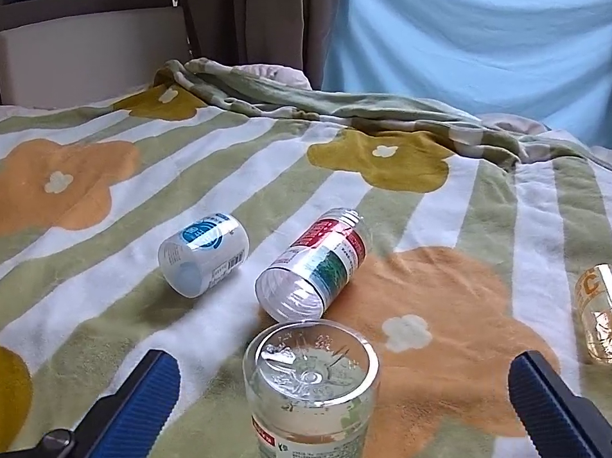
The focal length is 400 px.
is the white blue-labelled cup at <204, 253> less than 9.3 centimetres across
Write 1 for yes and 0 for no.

1

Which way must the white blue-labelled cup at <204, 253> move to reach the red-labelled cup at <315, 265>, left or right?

right

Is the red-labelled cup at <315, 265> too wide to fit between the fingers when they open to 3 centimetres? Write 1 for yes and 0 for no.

1

